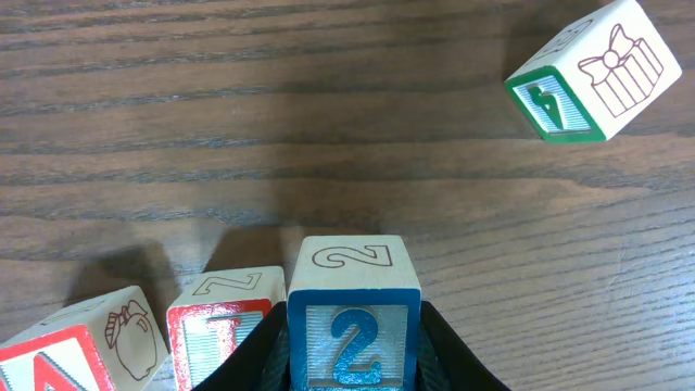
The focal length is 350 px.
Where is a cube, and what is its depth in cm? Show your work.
Position in the image: (223, 304)
Opposite edges: (173, 358), (262, 267)
Span in the image = √((262 - 173)² + (358 - 267)²) = 127 px
Real span ≈ 3.8 cm
Depth = focal length · real span / span in the image = 350 · 3.8 / 127 = 10.5 cm
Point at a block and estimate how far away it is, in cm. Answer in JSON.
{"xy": [604, 68], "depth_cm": 10.2}
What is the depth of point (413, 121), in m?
0.13
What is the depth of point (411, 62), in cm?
12.6
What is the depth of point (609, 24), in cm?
10.1
